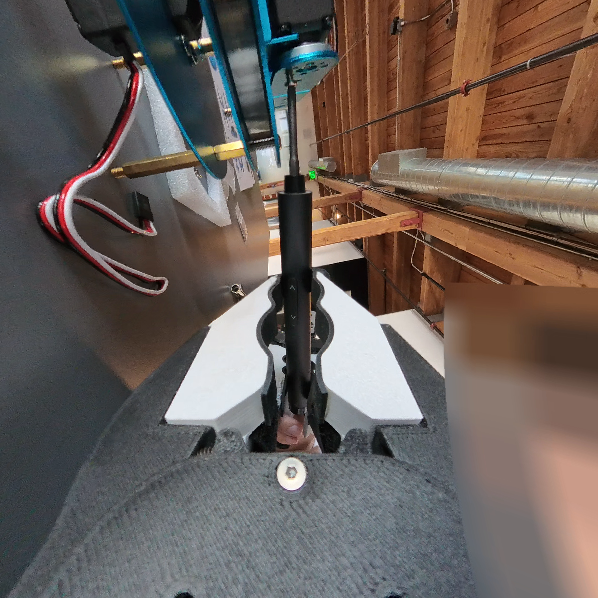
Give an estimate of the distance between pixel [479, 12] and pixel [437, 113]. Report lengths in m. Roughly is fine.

1.0 metres

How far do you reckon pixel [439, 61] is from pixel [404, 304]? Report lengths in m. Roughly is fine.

3.3 metres

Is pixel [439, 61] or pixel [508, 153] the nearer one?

pixel [508, 153]

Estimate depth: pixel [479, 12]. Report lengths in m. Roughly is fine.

2.2 metres

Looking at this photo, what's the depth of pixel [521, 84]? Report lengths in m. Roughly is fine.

2.1 metres

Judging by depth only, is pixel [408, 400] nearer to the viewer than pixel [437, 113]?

yes

